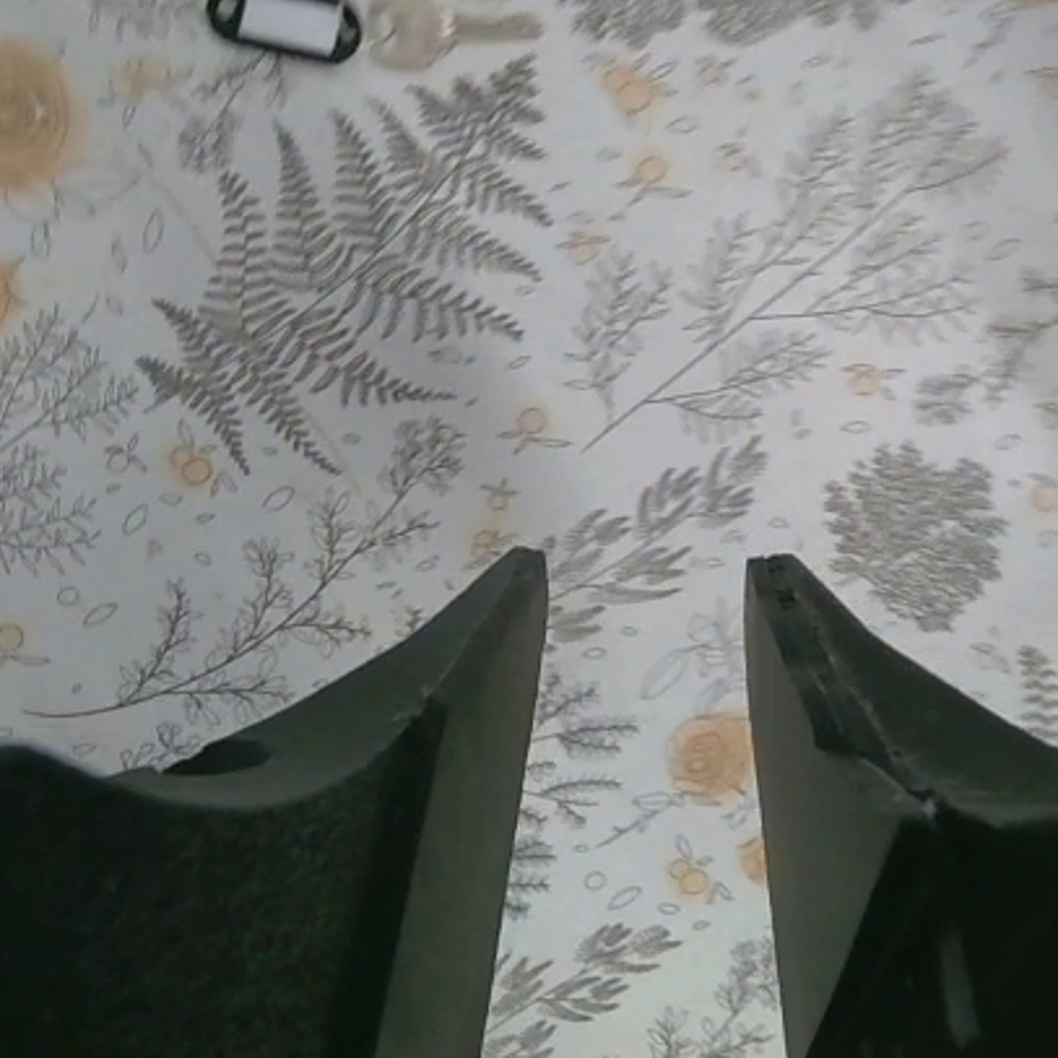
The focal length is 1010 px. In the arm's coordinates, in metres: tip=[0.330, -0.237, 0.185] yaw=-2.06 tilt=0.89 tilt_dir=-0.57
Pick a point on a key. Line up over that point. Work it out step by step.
Key: pixel (412, 29)
Spot straight below the gripper: (595, 508)
Gap right in the picture ~ -0.058 m
Gap up in the picture ~ 0.152 m
Picture right, in the arm's axes = (cos(yaw), sin(yaw)) = (cos(-2.06), sin(-2.06)) = (-0.470, -0.883)
Picture up, in the arm's axes = (-sin(yaw), cos(yaw)) = (0.883, -0.470)
Move = gap right * picture right + gap up * picture up = -0.058 * (-0.470, -0.883) + 0.152 * (0.883, -0.470) = (0.161, -0.020) m
Target = tip + move = (0.330, -0.237) + (0.161, -0.020) = (0.491, -0.257) m
Distance to move = sqrt(0.161**2 + (-0.020)**2) = 0.162 m
Lined up before moving (within 0.02 m)? 0.162 >= 0.02, so no
